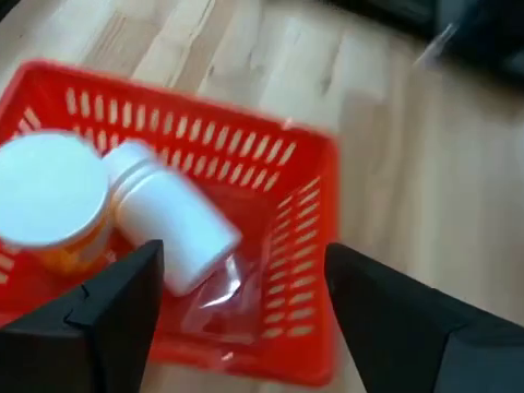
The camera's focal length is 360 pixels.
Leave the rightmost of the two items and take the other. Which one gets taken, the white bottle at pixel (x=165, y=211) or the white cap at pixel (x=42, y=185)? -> The white cap.
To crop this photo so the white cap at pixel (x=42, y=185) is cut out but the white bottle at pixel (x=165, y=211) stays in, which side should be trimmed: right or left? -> Left.
